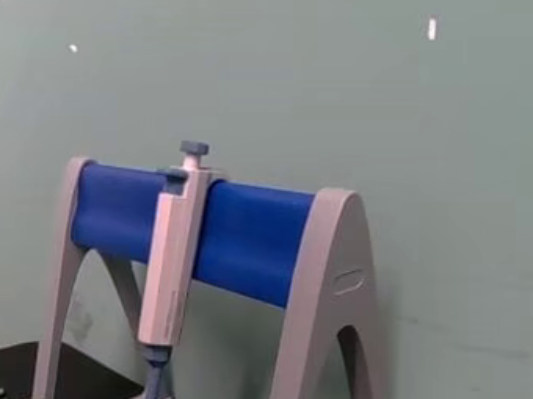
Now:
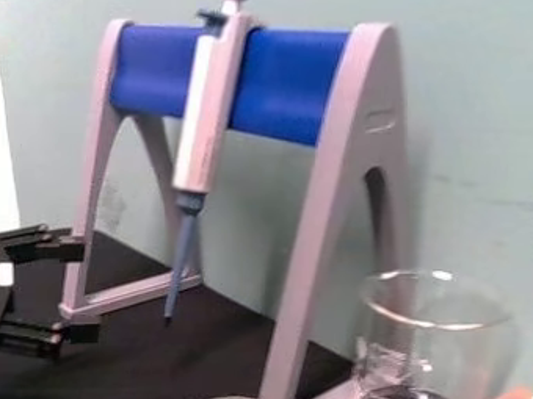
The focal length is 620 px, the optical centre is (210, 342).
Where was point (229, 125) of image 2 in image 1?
[194, 277]
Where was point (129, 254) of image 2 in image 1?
[96, 370]
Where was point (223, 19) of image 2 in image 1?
[183, 176]
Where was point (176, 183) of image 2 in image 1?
[141, 336]
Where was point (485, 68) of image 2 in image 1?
[449, 219]
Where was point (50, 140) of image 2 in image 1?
[16, 252]
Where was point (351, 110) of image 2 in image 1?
[319, 276]
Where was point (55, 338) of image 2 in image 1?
out of view
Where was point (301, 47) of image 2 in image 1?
[264, 205]
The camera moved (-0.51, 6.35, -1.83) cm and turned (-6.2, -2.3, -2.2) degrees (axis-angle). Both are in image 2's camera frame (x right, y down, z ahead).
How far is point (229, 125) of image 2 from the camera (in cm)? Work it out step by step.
In image 1: (194, 277)
Lens distortion: small
Corrected for the turn = (194, 277) rotated by (6.2, 2.3, 2.2) degrees = (223, 208)
Shift in y = 208 − 125 = 83 px
Pixels from centre = 208 − 342 = -134 px
Depth = (focal length × move down − pixels from centre × move ahead) / shift = (620 × 6.35 − (-134) × (-1.83)) / 83 = (3937 − 245.22) / 83 = 3691.78 / 83 = 44.5 cm
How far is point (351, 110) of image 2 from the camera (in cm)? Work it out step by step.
In image 1: (319, 276)
Lens distortion: small
Corrected for the turn = (319, 276) rotated by (6.2, 2.3, 2.2) degrees = (351, 211)
Shift in y = 211 − 110 = 101 px
Pixels from centre = 211 − 342 = -131 px
Depth = (focal length × move down − pixels from centre × move ahead) / shift = (620 × 6.35 − (-131) × (-1.83)) / 101 = (3937 − 239.73) / 101 = 3697.27 / 101 = 36.6 cm
